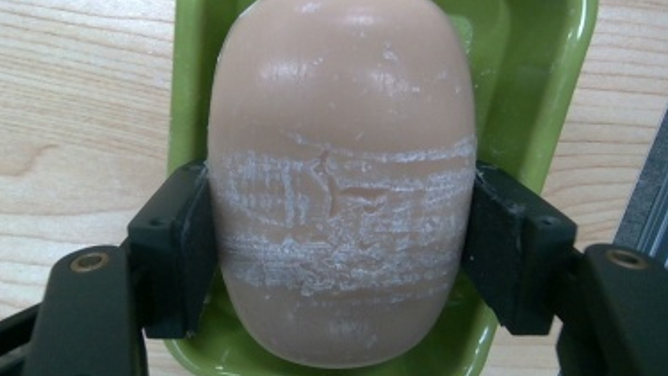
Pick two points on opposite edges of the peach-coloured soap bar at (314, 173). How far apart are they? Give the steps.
Actual size ≈ 5.5 cm
Edge pixels: (209, 173), (474, 173)
Size in pixels = 474 - 209 = 265 px
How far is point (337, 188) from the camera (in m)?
0.07
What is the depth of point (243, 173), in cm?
7.4
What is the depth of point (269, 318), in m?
0.08
